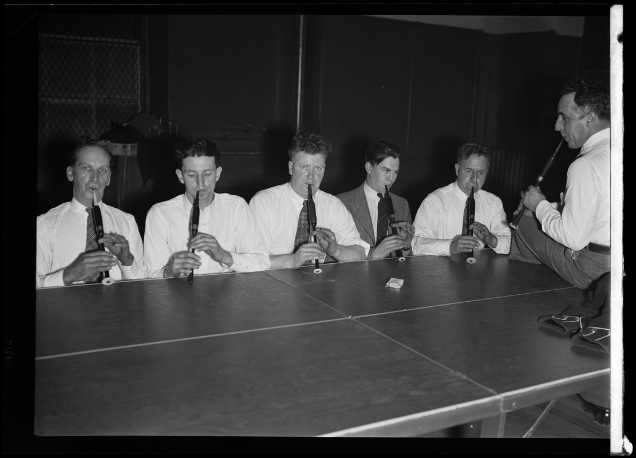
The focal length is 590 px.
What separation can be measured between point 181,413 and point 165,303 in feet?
2.54

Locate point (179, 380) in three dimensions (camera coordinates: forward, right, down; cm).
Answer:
(159, -37, 41)

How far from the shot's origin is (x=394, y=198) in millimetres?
3887

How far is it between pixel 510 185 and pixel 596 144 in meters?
4.30

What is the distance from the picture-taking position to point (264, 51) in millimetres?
5949

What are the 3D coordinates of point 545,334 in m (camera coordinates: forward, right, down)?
(2.01, 0.77, 0.36)

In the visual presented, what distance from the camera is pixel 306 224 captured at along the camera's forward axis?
10.9 feet

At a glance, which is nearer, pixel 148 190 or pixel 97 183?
pixel 97 183

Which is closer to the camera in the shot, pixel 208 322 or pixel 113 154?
pixel 208 322

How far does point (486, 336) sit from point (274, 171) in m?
4.16

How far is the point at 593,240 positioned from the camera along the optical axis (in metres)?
2.57

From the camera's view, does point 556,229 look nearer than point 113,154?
Yes

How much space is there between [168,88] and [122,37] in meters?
0.58

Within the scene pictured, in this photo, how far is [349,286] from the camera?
2.48m

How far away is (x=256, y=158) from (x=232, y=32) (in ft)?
4.04

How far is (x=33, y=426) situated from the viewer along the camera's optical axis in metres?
1.57

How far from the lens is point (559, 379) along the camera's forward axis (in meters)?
1.69

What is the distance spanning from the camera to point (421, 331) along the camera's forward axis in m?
1.99

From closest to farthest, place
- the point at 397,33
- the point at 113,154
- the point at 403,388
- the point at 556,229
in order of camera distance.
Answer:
the point at 403,388, the point at 556,229, the point at 113,154, the point at 397,33

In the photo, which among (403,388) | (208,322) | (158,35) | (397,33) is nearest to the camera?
(403,388)

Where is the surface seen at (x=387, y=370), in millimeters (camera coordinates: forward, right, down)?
(1691, 199, 404)

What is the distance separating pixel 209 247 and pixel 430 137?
482 cm

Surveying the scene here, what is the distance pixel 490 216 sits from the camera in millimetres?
3844
